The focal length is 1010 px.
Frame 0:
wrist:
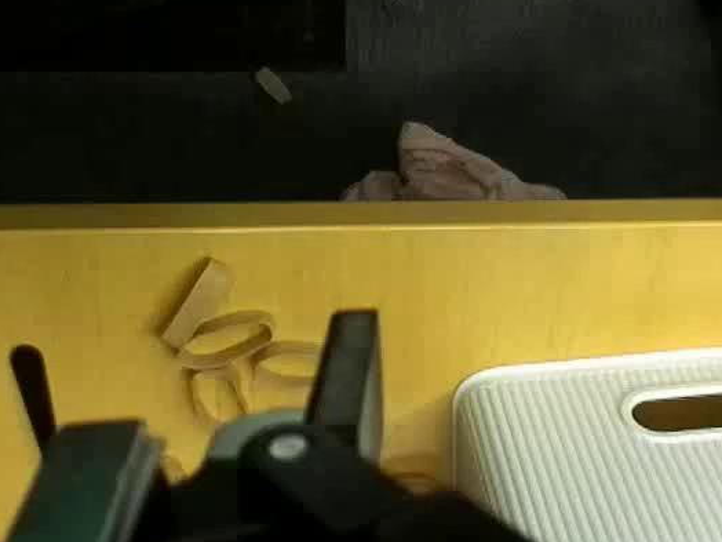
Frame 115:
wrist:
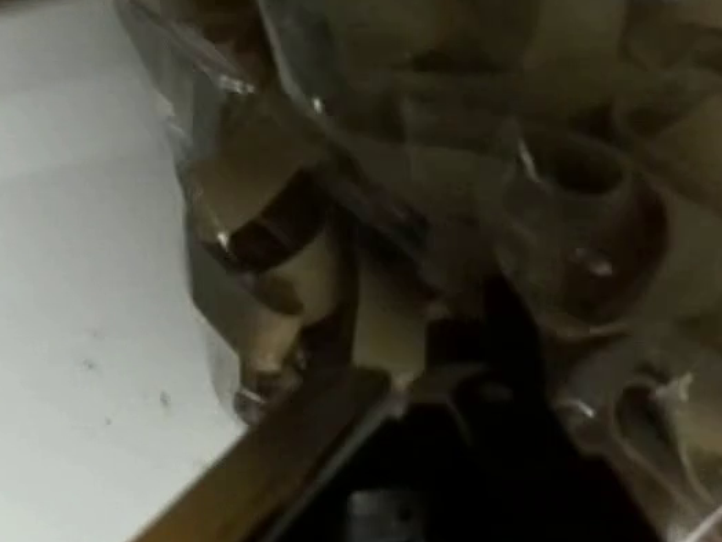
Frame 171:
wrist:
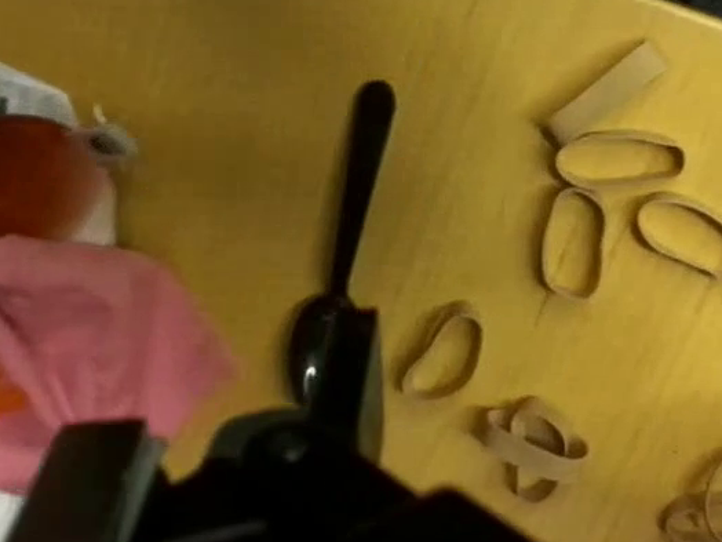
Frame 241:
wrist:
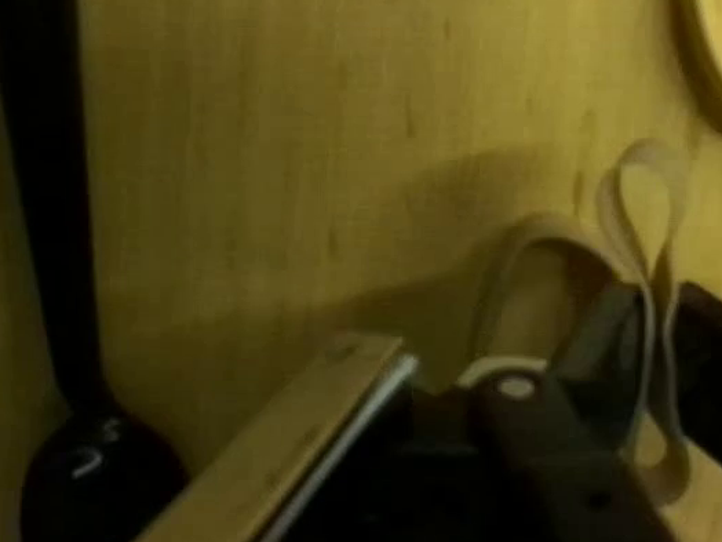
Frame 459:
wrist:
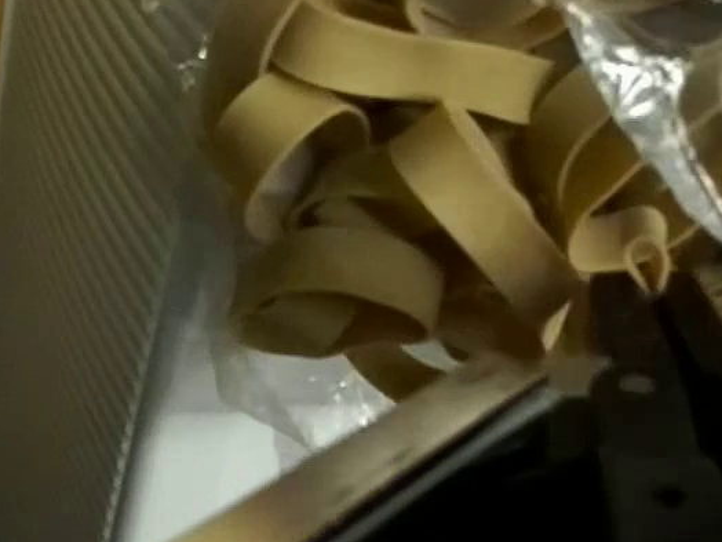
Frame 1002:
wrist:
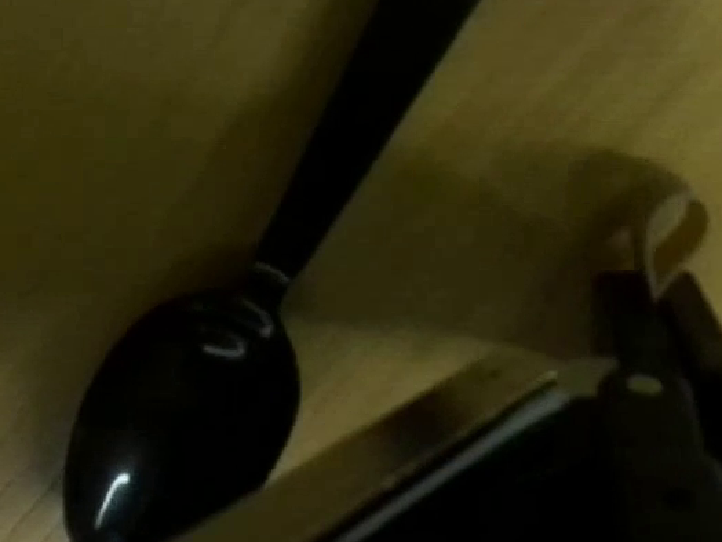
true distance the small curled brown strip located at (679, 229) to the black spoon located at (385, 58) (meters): 0.06
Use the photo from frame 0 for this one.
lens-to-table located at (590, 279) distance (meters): 0.56
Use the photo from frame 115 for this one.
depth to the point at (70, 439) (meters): 0.30
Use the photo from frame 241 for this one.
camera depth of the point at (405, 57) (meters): 0.18
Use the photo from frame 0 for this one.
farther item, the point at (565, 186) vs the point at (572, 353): point at (565, 186)
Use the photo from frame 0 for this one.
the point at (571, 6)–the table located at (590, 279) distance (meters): 0.76
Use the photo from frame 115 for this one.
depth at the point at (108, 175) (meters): 0.26
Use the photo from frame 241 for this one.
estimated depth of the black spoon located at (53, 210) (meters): 0.19
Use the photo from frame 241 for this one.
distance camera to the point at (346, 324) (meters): 0.20
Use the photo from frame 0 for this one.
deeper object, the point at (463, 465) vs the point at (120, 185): point at (120, 185)
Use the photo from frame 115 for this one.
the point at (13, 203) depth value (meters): 0.27
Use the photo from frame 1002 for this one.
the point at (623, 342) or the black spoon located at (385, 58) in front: point at (623, 342)
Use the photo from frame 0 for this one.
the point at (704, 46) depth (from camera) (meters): 1.26
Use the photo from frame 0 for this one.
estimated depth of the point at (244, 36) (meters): 1.24
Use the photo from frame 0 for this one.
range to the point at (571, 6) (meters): 1.23
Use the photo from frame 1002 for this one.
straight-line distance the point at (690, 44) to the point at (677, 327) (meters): 0.05
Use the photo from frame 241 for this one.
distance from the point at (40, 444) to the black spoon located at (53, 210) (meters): 0.05
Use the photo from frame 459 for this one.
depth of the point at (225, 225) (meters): 0.22
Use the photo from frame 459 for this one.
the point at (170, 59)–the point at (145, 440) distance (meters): 0.09
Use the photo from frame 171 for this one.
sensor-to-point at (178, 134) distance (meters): 0.47
